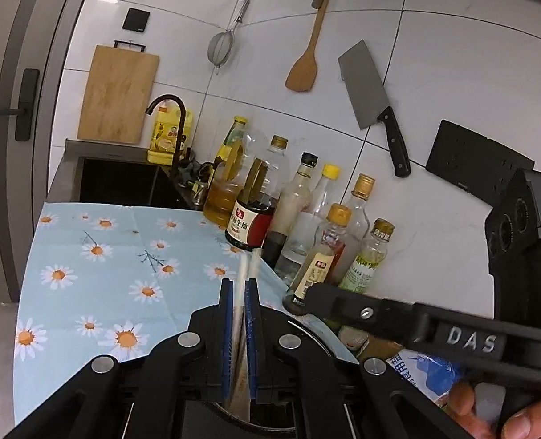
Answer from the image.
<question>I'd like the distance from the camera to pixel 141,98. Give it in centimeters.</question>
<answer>Around 88.5 cm.</answer>
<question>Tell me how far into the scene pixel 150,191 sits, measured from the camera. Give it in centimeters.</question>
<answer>100.9 cm or so.</answer>
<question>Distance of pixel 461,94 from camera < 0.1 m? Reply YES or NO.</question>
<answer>NO</answer>
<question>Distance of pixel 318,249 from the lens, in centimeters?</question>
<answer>Around 43.3 cm.</answer>
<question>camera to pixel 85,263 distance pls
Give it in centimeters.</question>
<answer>About 37.5 cm.</answer>
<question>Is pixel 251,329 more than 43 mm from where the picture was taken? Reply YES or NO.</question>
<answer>YES</answer>
